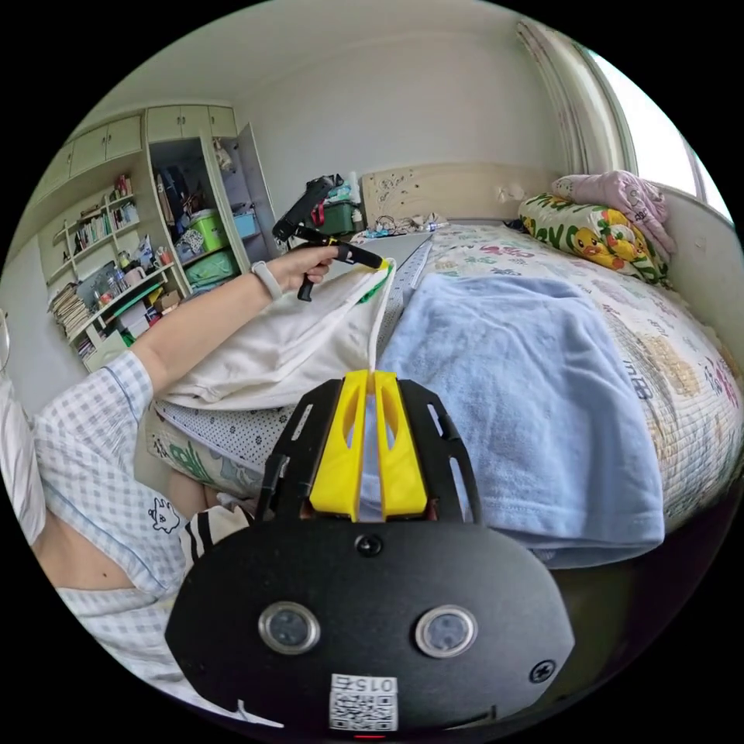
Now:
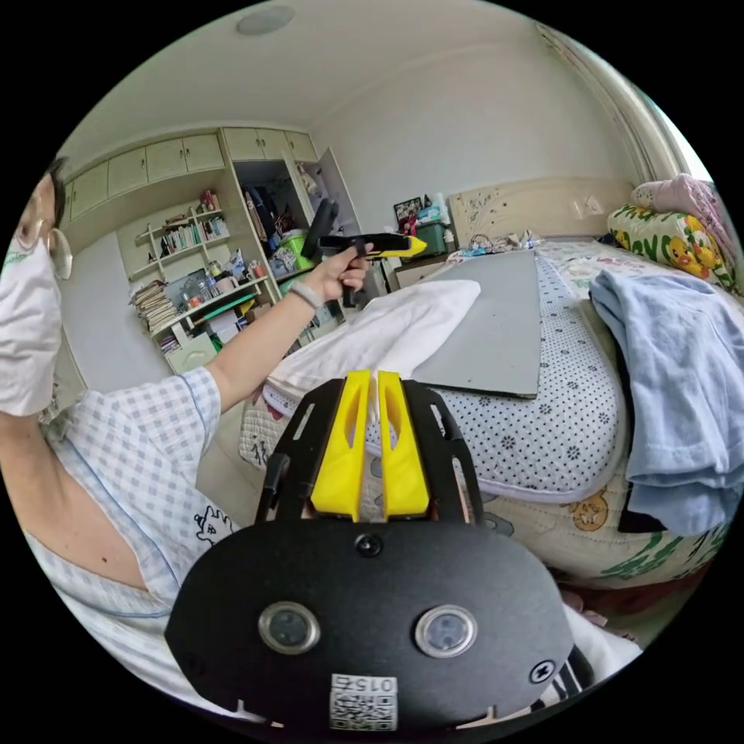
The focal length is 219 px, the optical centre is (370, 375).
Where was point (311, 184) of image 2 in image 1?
[226, 160]
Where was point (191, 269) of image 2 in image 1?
[101, 263]
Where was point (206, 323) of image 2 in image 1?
[117, 320]
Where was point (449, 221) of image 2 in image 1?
[359, 200]
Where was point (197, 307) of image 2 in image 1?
[107, 304]
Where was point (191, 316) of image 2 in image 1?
[102, 315]
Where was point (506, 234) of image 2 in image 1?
[412, 216]
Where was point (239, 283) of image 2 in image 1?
[147, 272]
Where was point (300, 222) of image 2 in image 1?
[209, 201]
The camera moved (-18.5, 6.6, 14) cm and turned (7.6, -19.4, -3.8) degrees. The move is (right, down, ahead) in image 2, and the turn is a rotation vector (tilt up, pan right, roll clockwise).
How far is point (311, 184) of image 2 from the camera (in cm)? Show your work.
Match in image 1: (226, 160)
Lens distortion: too large to triangulate
Estimated depth ~ 241.5 cm
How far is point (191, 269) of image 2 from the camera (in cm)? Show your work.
Match in image 1: (101, 263)
Lens distortion: too large to triangulate
Estimated depth ~ 200.7 cm
